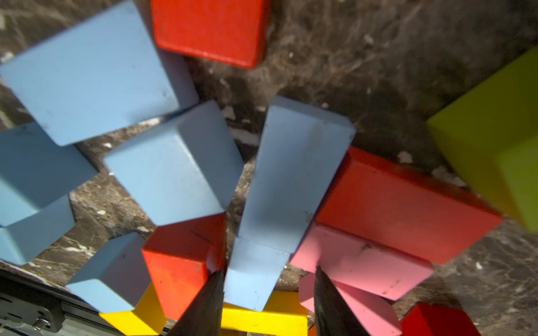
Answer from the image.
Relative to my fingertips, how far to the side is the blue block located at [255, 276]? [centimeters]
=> left 0.7
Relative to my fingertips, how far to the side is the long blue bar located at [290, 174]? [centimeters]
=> right 0.8
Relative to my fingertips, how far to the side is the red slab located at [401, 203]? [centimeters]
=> right 4.9
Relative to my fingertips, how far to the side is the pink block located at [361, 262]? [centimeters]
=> right 4.3
